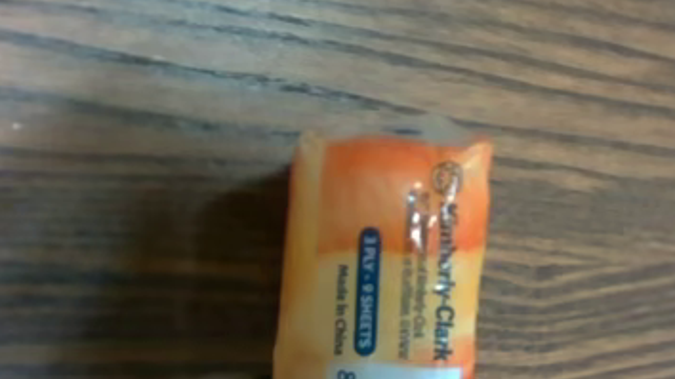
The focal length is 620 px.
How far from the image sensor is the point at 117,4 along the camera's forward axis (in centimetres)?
11.1

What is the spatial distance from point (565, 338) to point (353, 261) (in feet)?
0.284

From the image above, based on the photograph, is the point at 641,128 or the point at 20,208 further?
the point at 641,128

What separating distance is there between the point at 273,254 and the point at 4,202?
47 millimetres

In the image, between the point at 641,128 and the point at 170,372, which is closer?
the point at 170,372

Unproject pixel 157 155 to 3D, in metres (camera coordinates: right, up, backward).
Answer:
(-0.032, 0.006, -0.114)

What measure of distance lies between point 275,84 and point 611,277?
88 mm

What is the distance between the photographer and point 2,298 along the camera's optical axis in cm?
10.8

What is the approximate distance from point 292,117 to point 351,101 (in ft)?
0.040

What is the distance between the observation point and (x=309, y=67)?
12.0cm

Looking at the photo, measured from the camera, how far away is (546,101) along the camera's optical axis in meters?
0.134

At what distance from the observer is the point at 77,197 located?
11.0 cm

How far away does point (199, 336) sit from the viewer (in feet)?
0.383

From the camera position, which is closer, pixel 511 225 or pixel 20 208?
pixel 20 208

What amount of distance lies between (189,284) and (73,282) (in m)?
0.020

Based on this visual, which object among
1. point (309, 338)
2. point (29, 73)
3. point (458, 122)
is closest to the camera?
point (309, 338)

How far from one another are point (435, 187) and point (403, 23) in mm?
64

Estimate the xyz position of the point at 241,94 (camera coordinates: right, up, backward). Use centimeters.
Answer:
(-1.8, 1.8, -11.7)

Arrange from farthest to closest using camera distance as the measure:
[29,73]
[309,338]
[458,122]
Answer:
[458,122]
[29,73]
[309,338]

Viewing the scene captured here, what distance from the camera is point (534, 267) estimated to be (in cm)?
13.5

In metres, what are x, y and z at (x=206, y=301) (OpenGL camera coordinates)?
(-0.024, -0.021, -0.117)

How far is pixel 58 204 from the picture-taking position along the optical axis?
110 mm

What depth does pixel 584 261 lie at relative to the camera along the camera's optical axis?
138 millimetres
